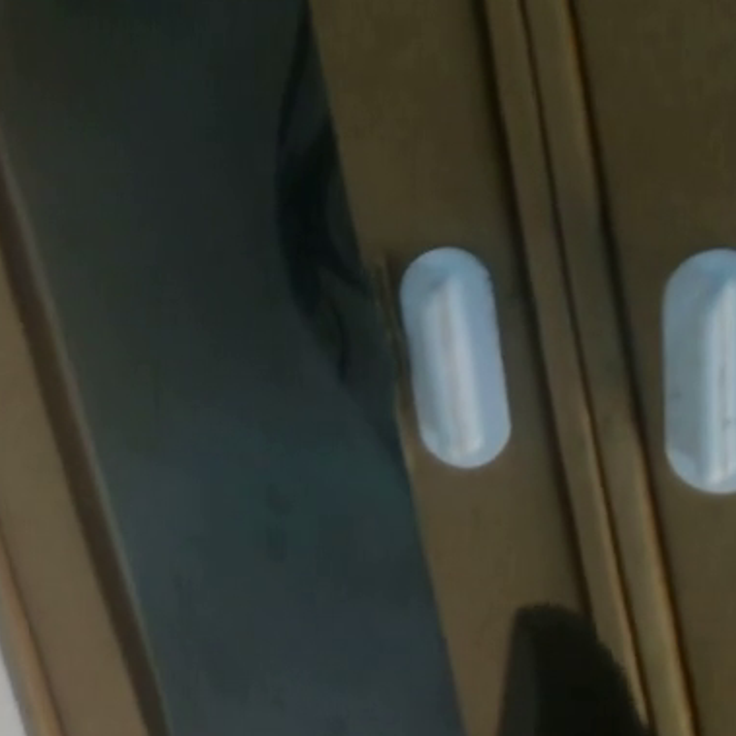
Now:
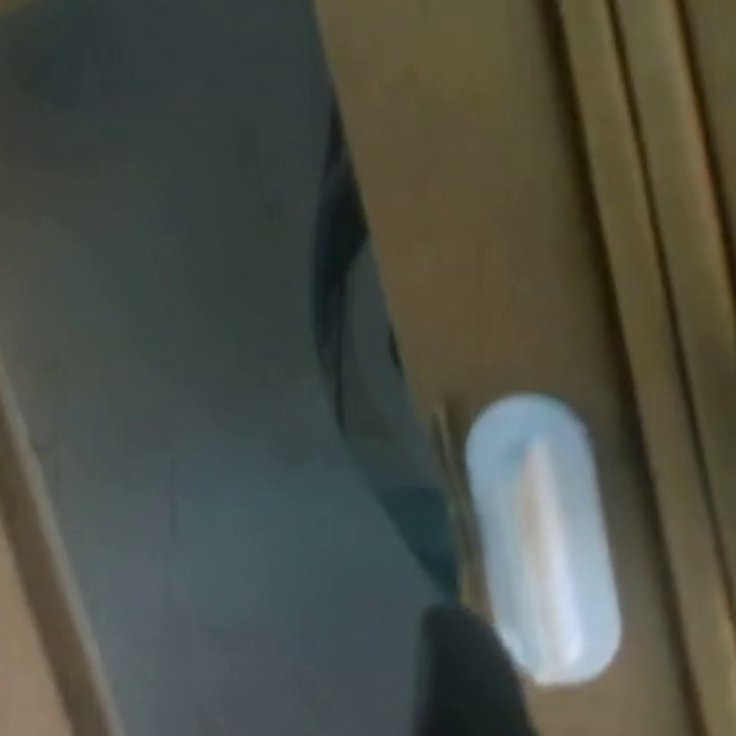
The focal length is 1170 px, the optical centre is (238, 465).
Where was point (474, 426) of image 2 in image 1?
[407, 271]
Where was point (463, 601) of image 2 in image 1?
[395, 415]
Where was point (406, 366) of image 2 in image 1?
[356, 227]
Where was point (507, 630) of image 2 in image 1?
[428, 430]
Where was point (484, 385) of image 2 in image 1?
[413, 241]
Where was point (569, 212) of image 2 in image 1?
[477, 106]
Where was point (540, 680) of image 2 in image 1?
[452, 467]
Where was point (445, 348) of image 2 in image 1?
[385, 212]
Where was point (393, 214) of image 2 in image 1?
[347, 108]
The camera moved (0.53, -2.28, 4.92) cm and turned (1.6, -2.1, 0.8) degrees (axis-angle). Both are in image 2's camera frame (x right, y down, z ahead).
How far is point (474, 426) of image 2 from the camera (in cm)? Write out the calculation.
Match in image 1: (407, 271)
Lens distortion: small
Corrected for the turn = (407, 271) rotated by (-1.6, 2.1, -0.8) degrees = (448, 301)
Disparity in y = 301 − 426 = -125 px
Pixels from centre = 301 − 465 = -164 px
Depth = (focal length × move down − pixels from centre × move ahead) ÷ disparity = (1170 × (-2.28) − (-164) × 4.92) ÷ (-125) = (-2667.6 − (-806.88)) ÷ (-125) = -1860.72 ÷ (-125) = 14.9 cm
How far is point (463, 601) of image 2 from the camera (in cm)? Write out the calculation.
Match in image 1: (395, 415)
Lens distortion: small
Corrected for the turn = (395, 415) rotated by (-1.6, 2.1, -0.8) degrees = (438, 445)
Disparity in y = 445 − 601 = -156 px
Pixels from centre = 445 − 465 = -20 px
Depth = (focal length × move down − pixels from centre × move ahead) ÷ disparity = (1170 × (-2.28) − (-20) × 4.92) ÷ (-156) = (-2667.6 − (-98.4)) ÷ (-156) = -2569.2 ÷ (-156) = 16.5 cm
